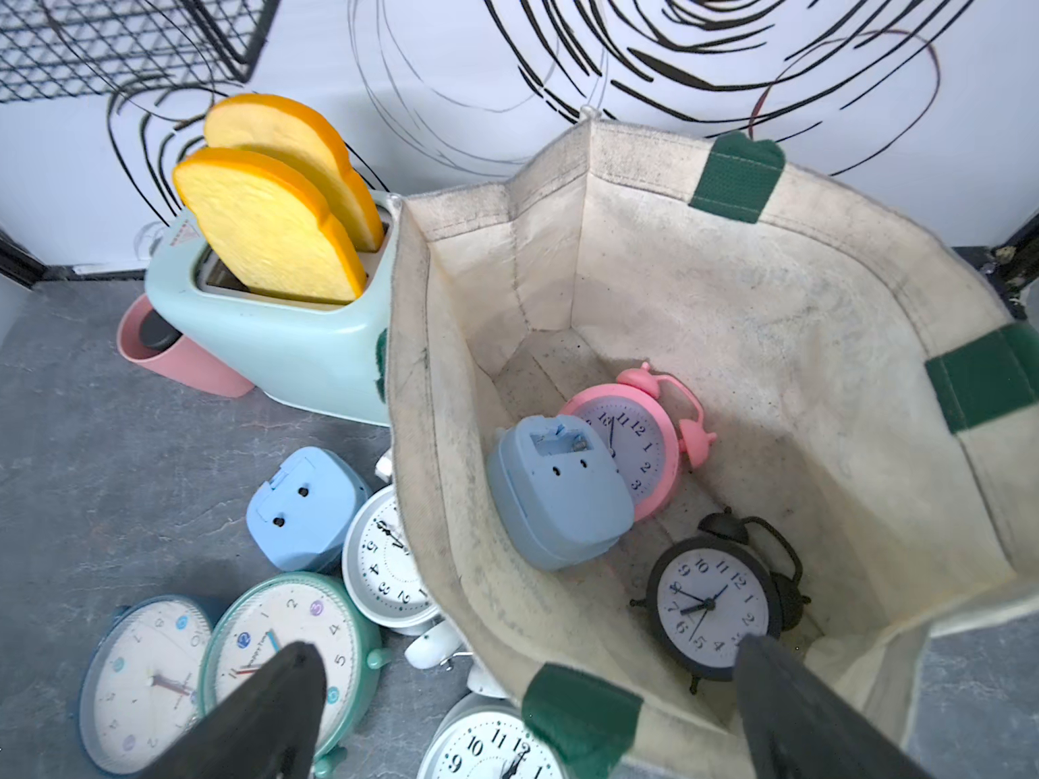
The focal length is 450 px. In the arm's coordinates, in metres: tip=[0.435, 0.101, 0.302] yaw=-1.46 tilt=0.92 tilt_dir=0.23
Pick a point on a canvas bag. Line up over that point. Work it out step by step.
Canvas bag: at (675, 251)
Spot straight below the gripper: (588, 642)
Gap right in the image: about 0.073 m
Gap up in the image: about 0.213 m
Image right, in the arm's axes = (cos(yaw), sin(yaw)) = (cos(-1.46), sin(-1.46)) = (0.111, -0.994)
Image up, in the arm's axes = (-sin(yaw), cos(yaw)) = (0.994, 0.111)
Move = gap right * image right + gap up * image up = 0.073 * (0.111, -0.994) + 0.213 * (0.994, 0.111) = (0.220, -0.049) m
Goal = tip + move = (0.435, 0.101) + (0.220, -0.049) = (0.655, 0.052) m
Distance to move = sqrt(0.220^2 + (-0.049)^2) = 0.225 m
Already lined up (within 0.02 m)? 0.225 >= 0.02, so no
